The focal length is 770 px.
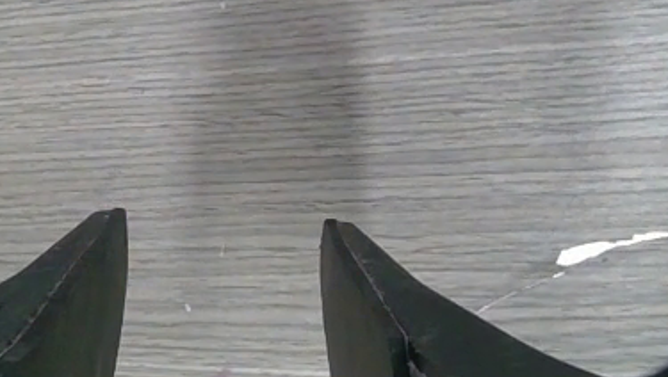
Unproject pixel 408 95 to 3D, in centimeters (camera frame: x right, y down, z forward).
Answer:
(1.8, -2.3, 19.6)

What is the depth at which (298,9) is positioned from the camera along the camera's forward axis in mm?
192

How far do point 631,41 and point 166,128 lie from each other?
4.58 inches

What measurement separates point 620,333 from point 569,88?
6.5 cm

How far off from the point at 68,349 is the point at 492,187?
0.129 meters

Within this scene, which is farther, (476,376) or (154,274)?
(154,274)

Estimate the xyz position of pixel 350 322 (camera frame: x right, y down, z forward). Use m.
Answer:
(0.002, 0.019, 0.113)

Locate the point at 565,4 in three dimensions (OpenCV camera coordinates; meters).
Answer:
(0.054, -0.044, 0.188)

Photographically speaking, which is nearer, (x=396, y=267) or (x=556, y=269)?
(x=396, y=267)

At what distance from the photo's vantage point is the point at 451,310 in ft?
0.336

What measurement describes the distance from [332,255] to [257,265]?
3.25 inches

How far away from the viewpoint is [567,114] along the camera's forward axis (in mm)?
194

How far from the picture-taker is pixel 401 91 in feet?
0.642

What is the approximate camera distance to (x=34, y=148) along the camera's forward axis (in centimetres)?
20.6

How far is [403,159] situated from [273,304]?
54 millimetres

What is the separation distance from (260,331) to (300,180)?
4.5 cm

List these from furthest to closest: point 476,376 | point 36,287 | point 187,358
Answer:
point 187,358
point 36,287
point 476,376

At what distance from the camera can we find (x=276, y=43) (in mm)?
194

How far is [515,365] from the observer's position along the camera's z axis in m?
0.082

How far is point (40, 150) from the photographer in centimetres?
20.6

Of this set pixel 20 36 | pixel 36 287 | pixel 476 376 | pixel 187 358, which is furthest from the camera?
pixel 187 358

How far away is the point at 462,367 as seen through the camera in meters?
0.082
